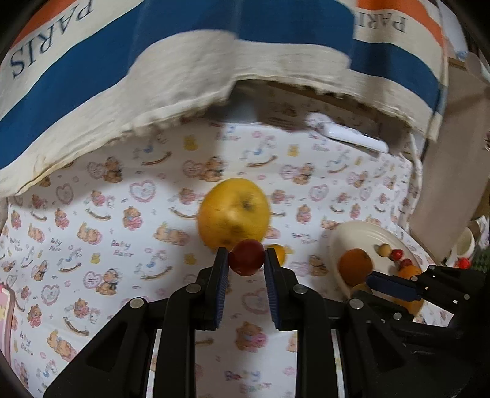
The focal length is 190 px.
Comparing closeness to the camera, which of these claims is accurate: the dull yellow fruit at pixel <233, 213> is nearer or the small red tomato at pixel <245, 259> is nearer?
the small red tomato is nearer

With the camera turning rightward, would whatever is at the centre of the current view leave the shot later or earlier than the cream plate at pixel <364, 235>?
earlier

